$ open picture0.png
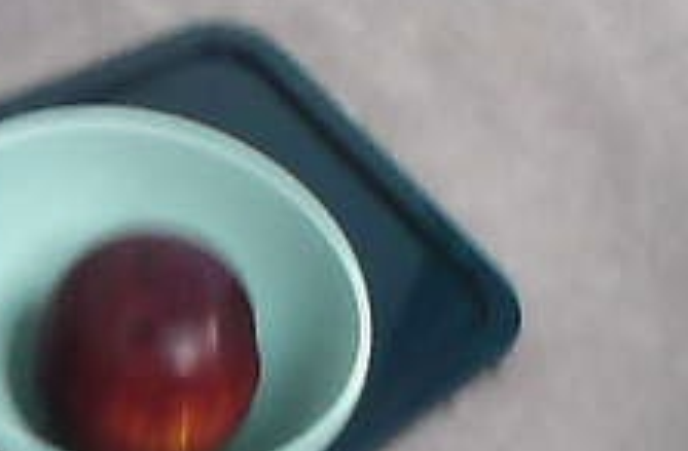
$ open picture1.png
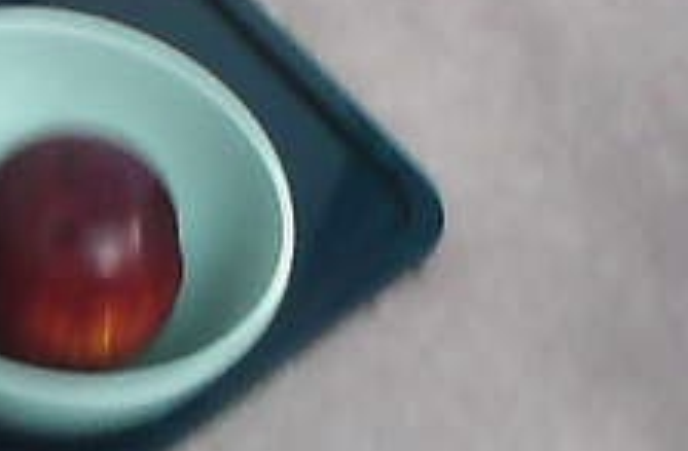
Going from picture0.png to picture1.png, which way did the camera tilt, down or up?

Down.

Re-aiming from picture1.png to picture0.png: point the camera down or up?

Up.

